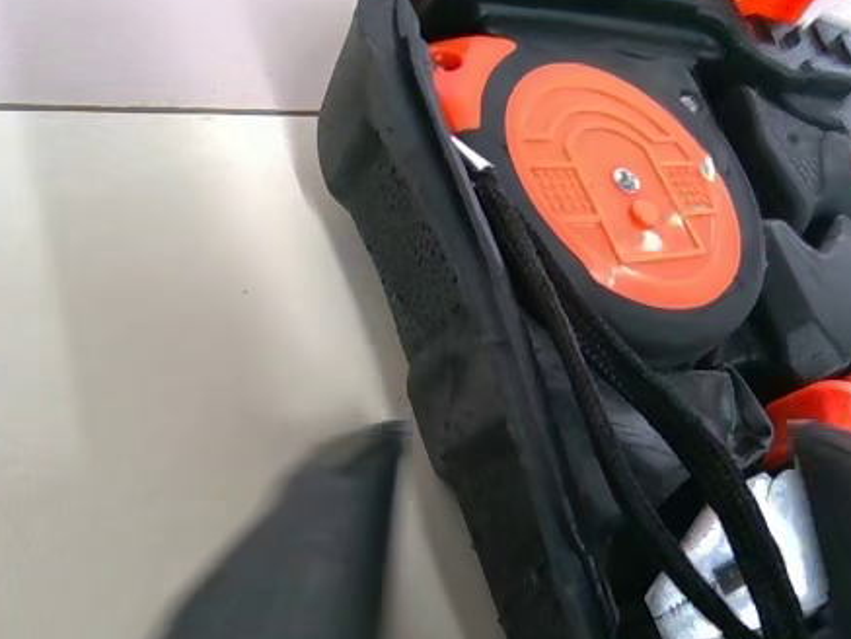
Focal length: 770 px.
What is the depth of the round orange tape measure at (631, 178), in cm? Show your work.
Real size ≈ 5.7 cm
Edges: (524, 46), (744, 317)
Size in the image = √((744 − 524)² + (317 − 46)²) = 349 px
Distance from the camera = focal length × real size ÷ size in the image = 770 × 5.7 ÷ 349 = 12.6 cm
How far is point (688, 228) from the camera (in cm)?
12.7
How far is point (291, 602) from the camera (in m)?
0.070
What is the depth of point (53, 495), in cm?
8.8
